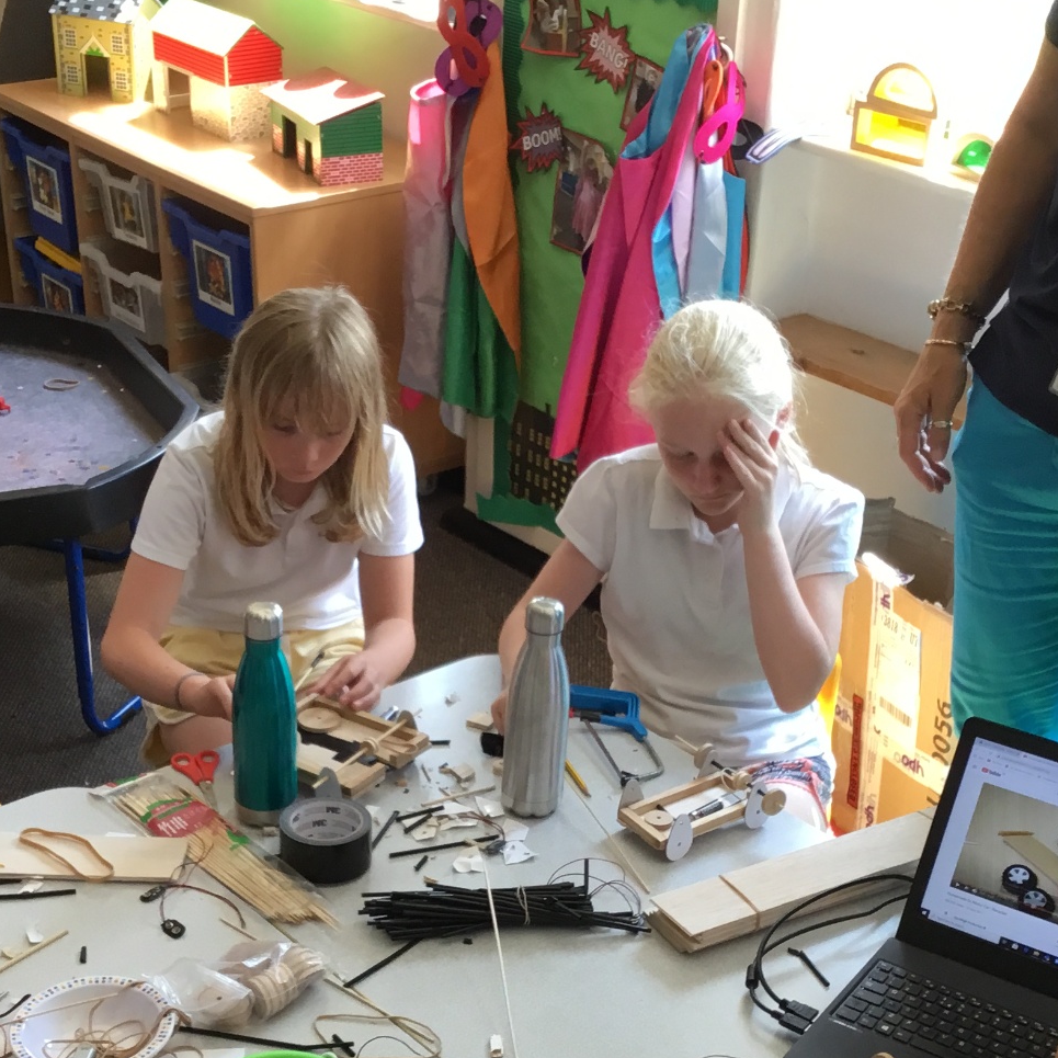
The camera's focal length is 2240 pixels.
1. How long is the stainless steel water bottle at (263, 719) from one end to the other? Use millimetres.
222 millimetres
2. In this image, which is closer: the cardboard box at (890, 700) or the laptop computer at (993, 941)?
The laptop computer
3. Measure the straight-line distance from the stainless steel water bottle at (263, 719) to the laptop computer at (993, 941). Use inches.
29.6 inches
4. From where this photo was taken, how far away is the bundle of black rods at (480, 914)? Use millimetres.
2173 millimetres
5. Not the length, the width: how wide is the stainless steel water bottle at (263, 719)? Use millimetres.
58 millimetres
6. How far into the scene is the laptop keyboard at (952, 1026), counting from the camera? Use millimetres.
2048 millimetres
